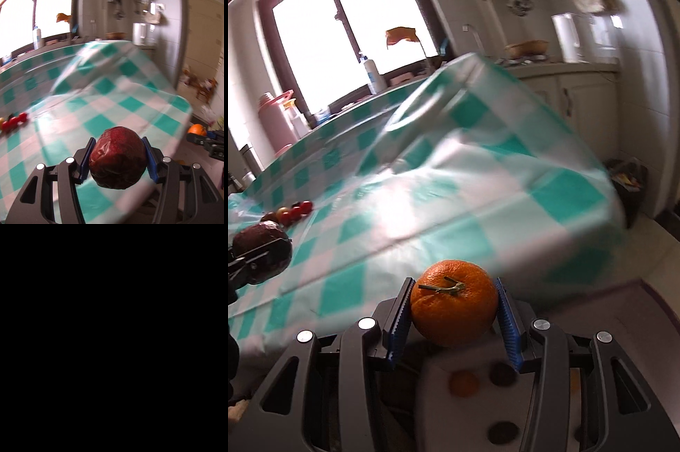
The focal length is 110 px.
Between the tangerine located at (197, 130) and point (203, 156), what's closest to the camera? Answer in a sentence.

The tangerine located at (197, 130) is closer.

I need to know if the dark red round fruit located at (117, 158) is closer than 160 mm to the camera.

yep

Which of point (153, 145) and the green-and-white checked cloth located at (102, 103) is at the greater distance from the camera? Answer in a sentence.

It's the green-and-white checked cloth located at (102, 103).

What's the distance from my viewpoint to point (85, 112), in mm? Tell me briefly.

Somewhere near 268 mm.

In this photo, does point (193, 87) lie less than 4100 mm from the point the shot was taken from?

yep

What's the distance from my viewpoint to point (163, 64), in mm? Tell me briefly.

Roughly 1079 mm.

Estimate how far from the lens point (154, 46) is. Measure in mm. Answer in a sentence.

Point (154, 46) sits about 1010 mm away.

